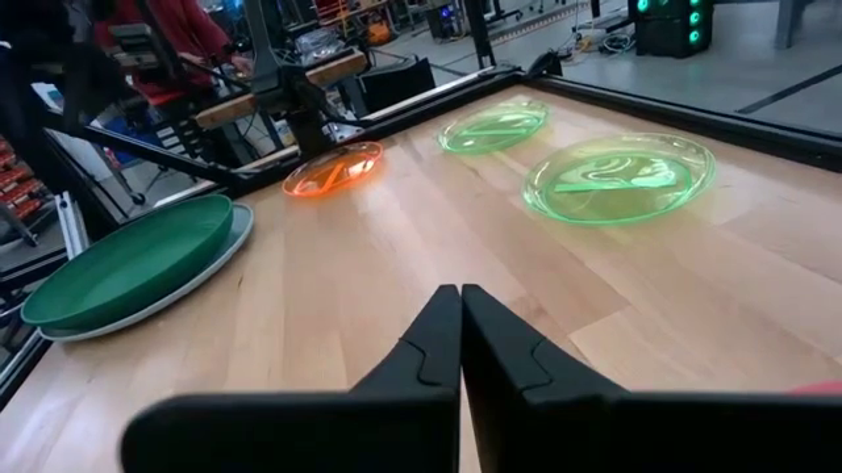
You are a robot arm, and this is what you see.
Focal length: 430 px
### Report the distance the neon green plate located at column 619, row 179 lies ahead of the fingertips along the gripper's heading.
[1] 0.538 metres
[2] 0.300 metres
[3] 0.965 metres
[2] 0.300 metres

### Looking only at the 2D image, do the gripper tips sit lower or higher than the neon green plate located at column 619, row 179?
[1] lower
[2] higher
[1] lower

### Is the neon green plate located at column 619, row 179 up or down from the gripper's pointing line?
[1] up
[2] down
[2] down

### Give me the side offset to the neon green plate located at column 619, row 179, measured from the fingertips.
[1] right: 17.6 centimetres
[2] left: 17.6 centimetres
[1] right: 17.6 centimetres

